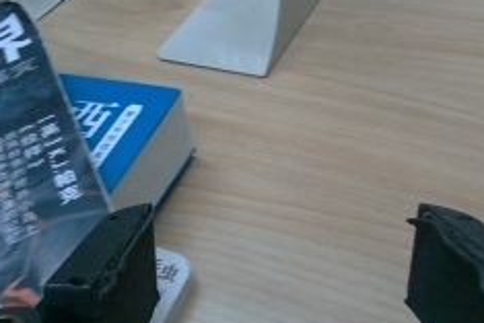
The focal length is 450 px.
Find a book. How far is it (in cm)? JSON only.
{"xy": [130, 114], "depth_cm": 20.1}
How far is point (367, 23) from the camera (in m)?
0.29
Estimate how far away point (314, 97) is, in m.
0.26
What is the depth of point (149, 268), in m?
0.09
